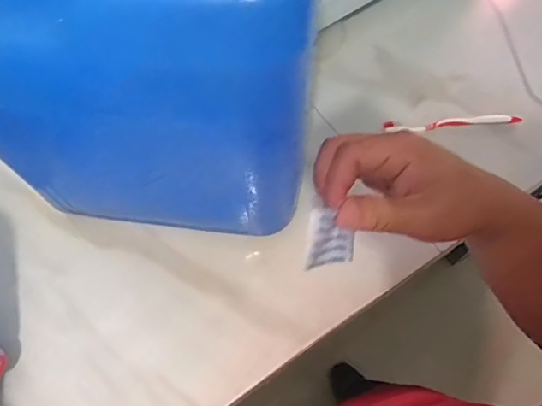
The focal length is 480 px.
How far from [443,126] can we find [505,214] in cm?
32.9

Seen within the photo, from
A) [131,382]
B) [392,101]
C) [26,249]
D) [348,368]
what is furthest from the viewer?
[348,368]

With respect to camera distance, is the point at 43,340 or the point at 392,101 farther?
the point at 392,101

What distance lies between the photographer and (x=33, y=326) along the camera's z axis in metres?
0.58

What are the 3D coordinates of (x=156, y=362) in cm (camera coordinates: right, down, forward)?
(-13.5, 18.8, 56.5)

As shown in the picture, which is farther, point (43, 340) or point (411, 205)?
point (43, 340)

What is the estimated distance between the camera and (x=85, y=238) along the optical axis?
62.1 cm

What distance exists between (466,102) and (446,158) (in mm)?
405

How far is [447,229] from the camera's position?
34.1 centimetres

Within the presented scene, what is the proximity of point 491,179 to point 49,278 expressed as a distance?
517mm

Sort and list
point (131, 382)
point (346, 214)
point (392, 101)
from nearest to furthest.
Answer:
point (346, 214) < point (131, 382) < point (392, 101)

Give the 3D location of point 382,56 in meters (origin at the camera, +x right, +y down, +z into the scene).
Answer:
(0.166, -0.219, 0.726)

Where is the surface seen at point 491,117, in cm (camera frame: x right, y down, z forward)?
(29.9, -11.7, 66.9)

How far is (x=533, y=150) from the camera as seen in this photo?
0.69 metres

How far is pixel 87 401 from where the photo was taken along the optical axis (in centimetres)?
54.6

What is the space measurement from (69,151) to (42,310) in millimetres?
263

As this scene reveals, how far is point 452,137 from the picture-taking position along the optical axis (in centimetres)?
68.0

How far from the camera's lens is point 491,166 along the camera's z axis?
2.334 feet

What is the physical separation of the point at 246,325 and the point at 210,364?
6.1 centimetres

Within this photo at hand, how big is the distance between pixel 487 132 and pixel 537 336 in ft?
1.08

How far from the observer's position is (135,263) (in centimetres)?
60.5

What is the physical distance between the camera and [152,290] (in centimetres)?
59.6

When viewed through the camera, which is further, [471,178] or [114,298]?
[114,298]
